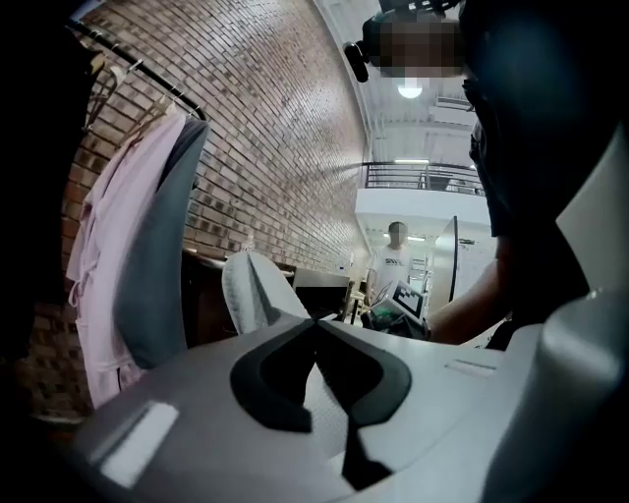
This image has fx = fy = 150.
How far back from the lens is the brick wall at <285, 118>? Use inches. 37.6in
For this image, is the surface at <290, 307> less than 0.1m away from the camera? no
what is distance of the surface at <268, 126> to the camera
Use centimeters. 84.3cm
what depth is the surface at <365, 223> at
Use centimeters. 359.2cm
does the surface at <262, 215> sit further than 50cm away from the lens yes
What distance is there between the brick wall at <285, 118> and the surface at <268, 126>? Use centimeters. 24.2cm
